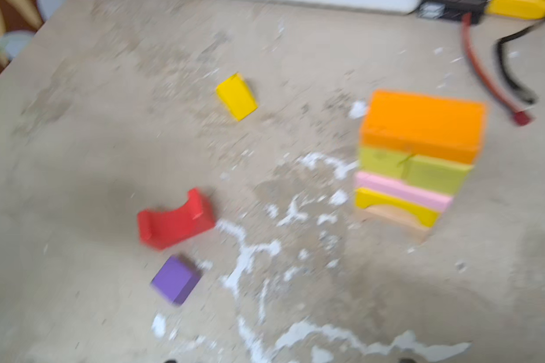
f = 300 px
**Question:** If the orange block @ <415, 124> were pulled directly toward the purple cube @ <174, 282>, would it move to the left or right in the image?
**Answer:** Left.

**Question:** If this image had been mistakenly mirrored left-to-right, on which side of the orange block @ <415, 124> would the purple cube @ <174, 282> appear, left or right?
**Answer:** Right.

